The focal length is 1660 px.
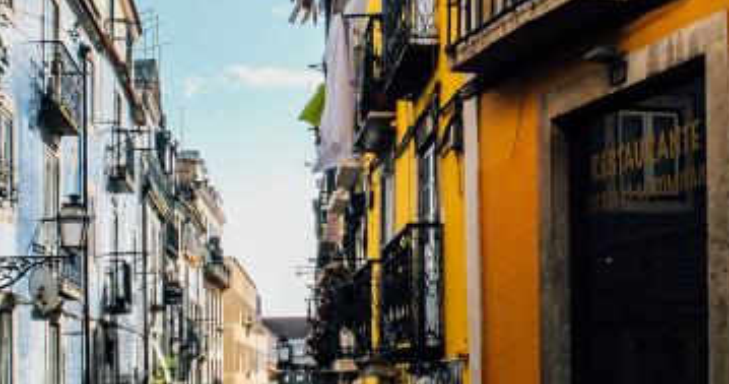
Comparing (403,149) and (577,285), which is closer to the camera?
(577,285)

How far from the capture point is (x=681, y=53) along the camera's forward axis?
28.1 feet

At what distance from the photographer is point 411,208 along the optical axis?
1861 cm

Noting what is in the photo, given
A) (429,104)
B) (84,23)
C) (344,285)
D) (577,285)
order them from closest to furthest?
(577,285)
(429,104)
(344,285)
(84,23)

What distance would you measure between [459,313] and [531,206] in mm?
3115

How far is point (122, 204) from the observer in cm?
4258

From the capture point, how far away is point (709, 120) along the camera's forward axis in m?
8.19

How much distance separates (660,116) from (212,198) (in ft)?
229

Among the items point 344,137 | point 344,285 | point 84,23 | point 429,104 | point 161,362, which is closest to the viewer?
point 429,104

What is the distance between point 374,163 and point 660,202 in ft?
50.6

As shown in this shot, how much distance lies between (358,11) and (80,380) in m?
16.7

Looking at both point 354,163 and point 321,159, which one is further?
point 354,163

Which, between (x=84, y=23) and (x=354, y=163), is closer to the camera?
(x=354, y=163)

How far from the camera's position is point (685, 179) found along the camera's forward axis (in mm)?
8811

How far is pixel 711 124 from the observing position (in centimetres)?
817

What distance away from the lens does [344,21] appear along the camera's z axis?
1943 cm

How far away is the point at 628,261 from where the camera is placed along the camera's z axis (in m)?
9.70

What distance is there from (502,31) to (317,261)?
24.2 m

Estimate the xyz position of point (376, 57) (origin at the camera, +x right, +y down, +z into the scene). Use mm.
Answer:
(140, -1531, 18898)

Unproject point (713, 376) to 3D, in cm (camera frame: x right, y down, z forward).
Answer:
(171, 90, 809)

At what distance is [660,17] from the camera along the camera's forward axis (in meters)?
8.94

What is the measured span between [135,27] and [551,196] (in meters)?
37.9

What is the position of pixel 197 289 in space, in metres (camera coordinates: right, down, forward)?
(-6.89, 4.03, 68.82)
